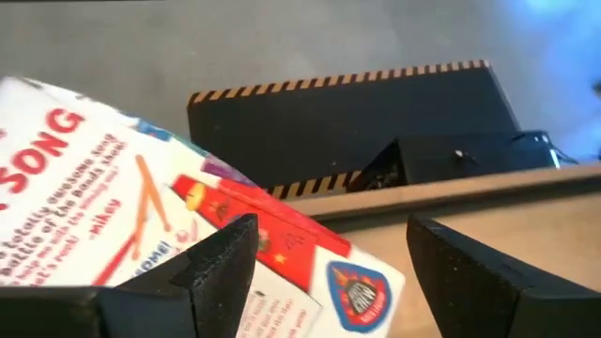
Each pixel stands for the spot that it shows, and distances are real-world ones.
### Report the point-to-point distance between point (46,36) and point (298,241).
Around 162.0 cm.

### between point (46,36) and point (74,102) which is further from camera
Point (46,36).

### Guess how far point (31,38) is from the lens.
Around 125.4 cm.

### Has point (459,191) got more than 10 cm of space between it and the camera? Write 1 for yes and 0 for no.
1

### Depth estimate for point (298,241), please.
Around 23.0 cm.

